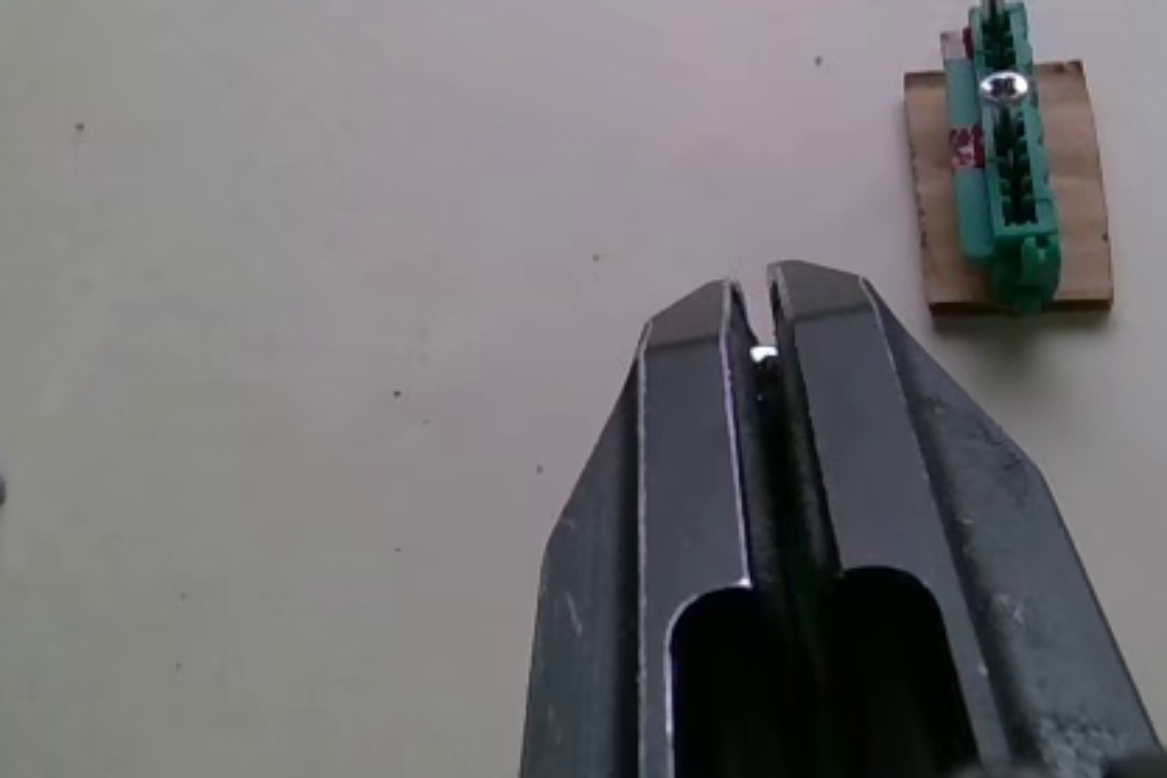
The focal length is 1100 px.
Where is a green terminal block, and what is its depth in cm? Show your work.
Position in the image: (1006, 202)
Edge pixels: (953, 148), (1042, 134)
Apparent span = sqrt((1042 - 953)^2 + (148 - 134)^2) = 90 px
Real span ≈ 1.3 cm
Depth = focal length * real span / apparent span = 1100 * 1.3 / 90 = 15.9 cm
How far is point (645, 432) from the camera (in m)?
0.076
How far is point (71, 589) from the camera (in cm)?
17.0
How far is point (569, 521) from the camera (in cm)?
7.3
